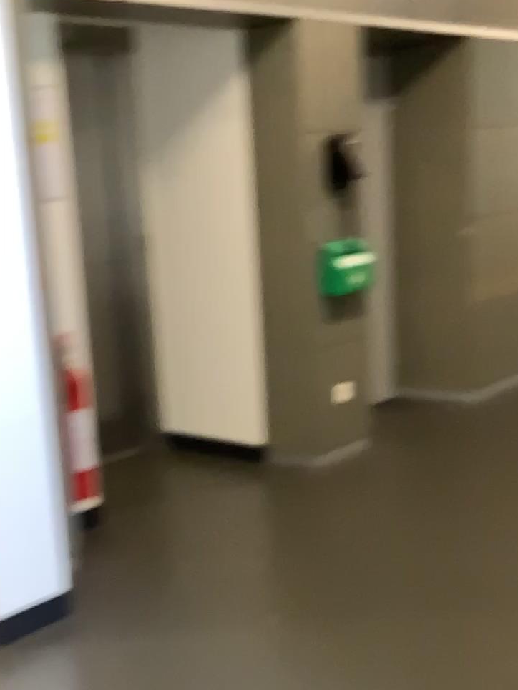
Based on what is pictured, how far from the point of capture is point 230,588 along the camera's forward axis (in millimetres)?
4149

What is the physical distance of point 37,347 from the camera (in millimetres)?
4071

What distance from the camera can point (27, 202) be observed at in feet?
13.4

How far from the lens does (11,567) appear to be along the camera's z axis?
3.81 meters

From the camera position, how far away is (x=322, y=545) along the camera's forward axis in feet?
14.9
